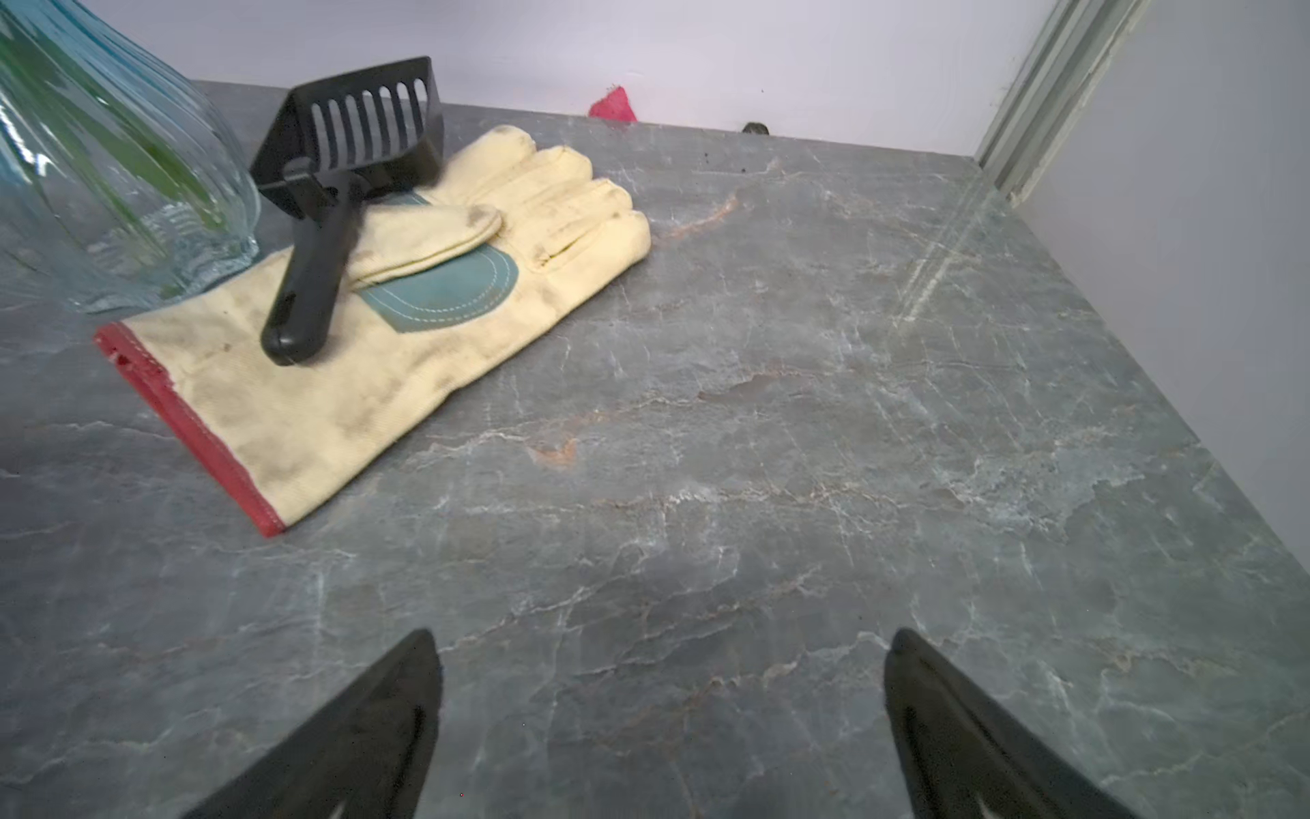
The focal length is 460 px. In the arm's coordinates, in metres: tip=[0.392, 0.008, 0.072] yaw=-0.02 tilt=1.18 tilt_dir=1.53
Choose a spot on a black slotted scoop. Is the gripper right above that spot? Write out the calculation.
Black slotted scoop: pixel (352, 143)
Where the gripper would land: (646, 713)
Gap right in the image ≈ -0.182 m
Gap up in the image ≈ 0.257 m
Image right, in the arm's axes = (cos(yaw), sin(yaw)) = (cos(-0.02), sin(-0.02)) = (1.000, -0.020)
Image up, in the arm's axes = (-sin(yaw), cos(yaw)) = (0.020, 1.000)
Move = gap right × image right + gap up × image up = -0.182 × (1.000, -0.020) + 0.257 × (0.020, 1.000) = (-0.177, 0.261) m
Goal = tip + move = (0.392, 0.008) + (-0.177, 0.261) = (0.215, 0.269) m
Distance to move = √((-0.177)² + 0.261²) = 0.315 m
Lined up (within 0.02 m)? 0.315 ≥ 0.02, so no
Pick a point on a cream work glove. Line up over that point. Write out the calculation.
Cream work glove: pixel (475, 263)
Where the gripper would land: (646, 713)
Gap right in the image ≈ -0.093 m
Gap up in the image ≈ 0.178 m
Image right, in the arm's axes = (cos(yaw), sin(yaw)) = (cos(-0.02), sin(-0.02)) = (1.000, -0.020)
Image up, in the arm's axes = (-sin(yaw), cos(yaw)) = (0.020, 1.000)
Move = gap right × image right + gap up × image up = -0.093 × (1.000, -0.020) + 0.178 × (0.020, 1.000) = (-0.089, 0.180) m
Goal = tip + move = (0.392, 0.008) + (-0.089, 0.180) = (0.303, 0.188) m
Distance to move = √((-0.089)² + 0.180²) = 0.201 m
Lined up already (within 0.02 m)? 0.201 ≥ 0.02, so no
